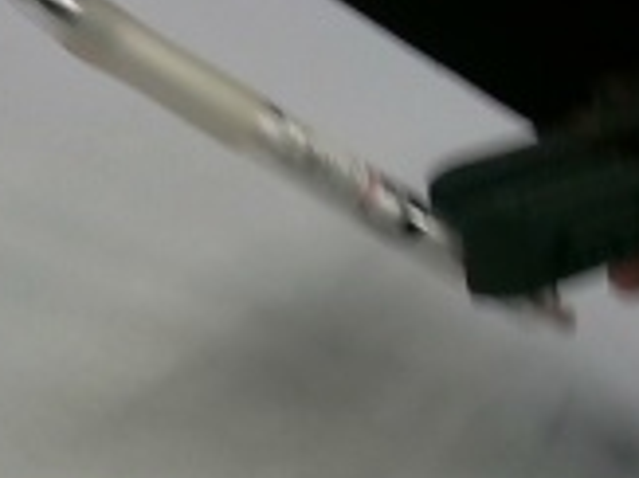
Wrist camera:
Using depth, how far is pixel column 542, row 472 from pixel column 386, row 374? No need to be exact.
6 centimetres

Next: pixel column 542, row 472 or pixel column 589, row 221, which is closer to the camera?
Pixel column 589, row 221

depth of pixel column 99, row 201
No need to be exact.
30 centimetres

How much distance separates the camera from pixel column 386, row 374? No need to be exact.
30 centimetres

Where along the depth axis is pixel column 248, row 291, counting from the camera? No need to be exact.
30 centimetres

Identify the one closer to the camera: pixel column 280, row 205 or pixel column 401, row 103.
Pixel column 280, row 205

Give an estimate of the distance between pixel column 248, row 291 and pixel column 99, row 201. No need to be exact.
6 centimetres

